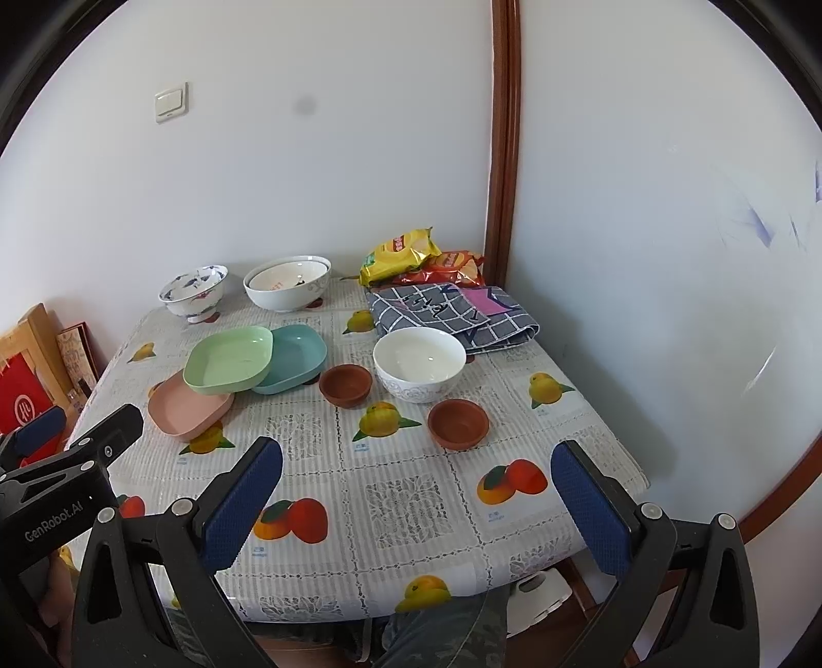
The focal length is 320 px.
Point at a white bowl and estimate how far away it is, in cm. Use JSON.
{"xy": [421, 363], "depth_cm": 44.9}
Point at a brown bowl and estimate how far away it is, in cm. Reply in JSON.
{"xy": [458, 423], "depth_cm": 37.5}
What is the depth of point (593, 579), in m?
0.510
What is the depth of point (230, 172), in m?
0.551
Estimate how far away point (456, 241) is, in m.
0.811
